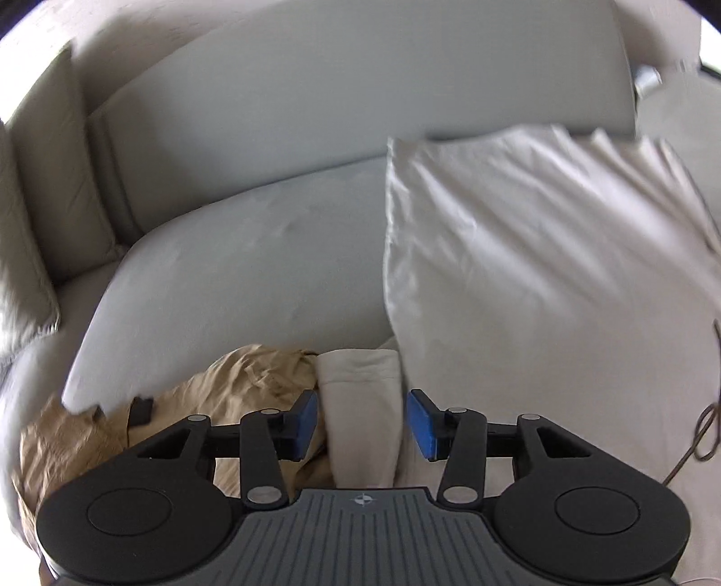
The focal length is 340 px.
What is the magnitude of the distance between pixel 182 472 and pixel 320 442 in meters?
0.123

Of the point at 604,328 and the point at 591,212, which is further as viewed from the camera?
the point at 591,212

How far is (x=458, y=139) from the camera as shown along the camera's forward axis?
1.284 ft

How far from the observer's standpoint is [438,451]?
9.6 cm

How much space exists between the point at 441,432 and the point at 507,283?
0.593 feet

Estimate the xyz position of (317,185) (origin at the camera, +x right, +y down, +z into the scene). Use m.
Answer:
(-0.061, -0.158, 0.384)

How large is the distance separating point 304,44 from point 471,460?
19.42 inches

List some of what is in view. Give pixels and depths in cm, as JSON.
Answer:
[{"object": "grey sofa", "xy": [253, 270], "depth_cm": 32.4}]

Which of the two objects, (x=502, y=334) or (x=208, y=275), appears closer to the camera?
(x=502, y=334)

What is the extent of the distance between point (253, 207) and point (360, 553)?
0.416 metres

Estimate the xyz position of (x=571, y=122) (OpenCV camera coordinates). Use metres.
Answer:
(0.285, -0.269, 0.346)

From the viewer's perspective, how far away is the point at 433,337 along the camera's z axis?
234mm

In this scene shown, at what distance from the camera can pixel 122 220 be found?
1.640 feet

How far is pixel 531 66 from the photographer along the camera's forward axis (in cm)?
31.5

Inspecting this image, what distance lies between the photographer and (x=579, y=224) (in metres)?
0.259

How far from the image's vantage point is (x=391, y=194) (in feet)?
1.099

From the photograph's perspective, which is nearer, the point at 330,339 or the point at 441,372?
the point at 441,372

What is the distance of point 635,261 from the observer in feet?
0.734
